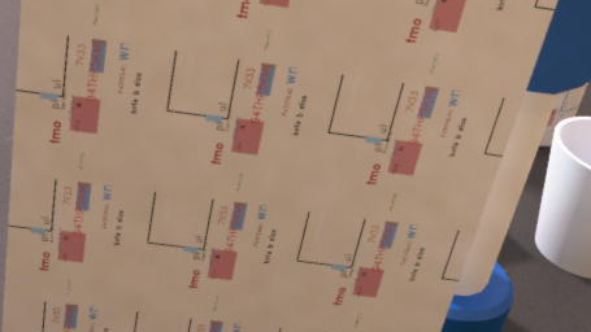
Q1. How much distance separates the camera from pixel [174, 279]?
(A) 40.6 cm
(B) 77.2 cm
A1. (A) 40.6 cm

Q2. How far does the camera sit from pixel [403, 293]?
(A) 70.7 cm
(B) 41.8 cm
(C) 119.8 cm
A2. (B) 41.8 cm

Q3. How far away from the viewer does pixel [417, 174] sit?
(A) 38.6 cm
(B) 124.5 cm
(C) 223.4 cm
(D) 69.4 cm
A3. (A) 38.6 cm

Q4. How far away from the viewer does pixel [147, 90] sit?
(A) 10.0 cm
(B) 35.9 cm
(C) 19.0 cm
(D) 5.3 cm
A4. (B) 35.9 cm

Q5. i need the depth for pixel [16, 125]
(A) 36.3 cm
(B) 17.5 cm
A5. (A) 36.3 cm

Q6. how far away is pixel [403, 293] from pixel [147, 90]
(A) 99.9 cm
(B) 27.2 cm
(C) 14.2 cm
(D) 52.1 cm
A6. (C) 14.2 cm

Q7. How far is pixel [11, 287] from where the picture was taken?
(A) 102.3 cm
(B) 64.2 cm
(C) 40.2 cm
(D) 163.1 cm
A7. (C) 40.2 cm

